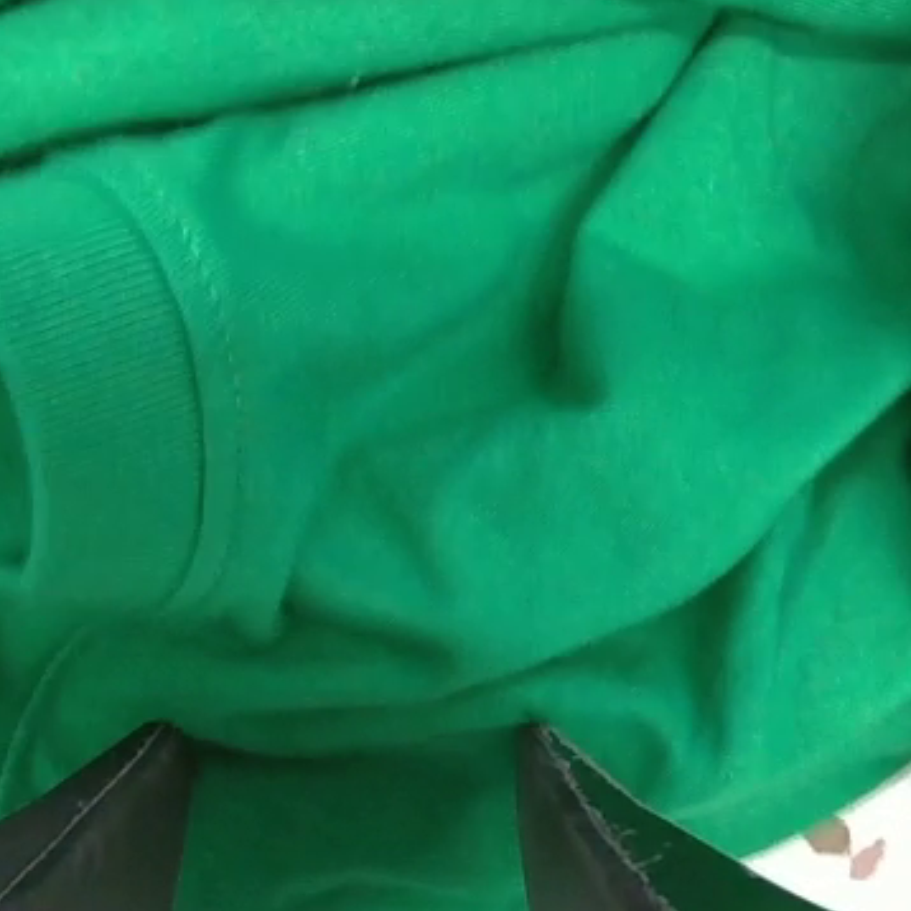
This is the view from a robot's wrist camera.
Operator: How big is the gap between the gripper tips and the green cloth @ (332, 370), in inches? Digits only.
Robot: 2.2
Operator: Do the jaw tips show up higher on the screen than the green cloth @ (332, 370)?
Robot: no
